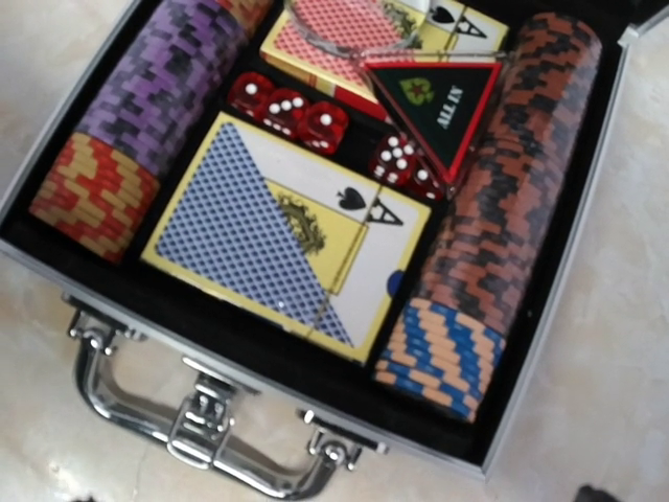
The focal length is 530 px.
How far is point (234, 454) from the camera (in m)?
0.196
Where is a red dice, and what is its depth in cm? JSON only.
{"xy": [321, 130], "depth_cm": 21.1}
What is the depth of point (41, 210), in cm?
16.9
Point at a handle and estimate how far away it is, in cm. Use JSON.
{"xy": [193, 431], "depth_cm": 18.6}
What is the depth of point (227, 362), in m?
0.176
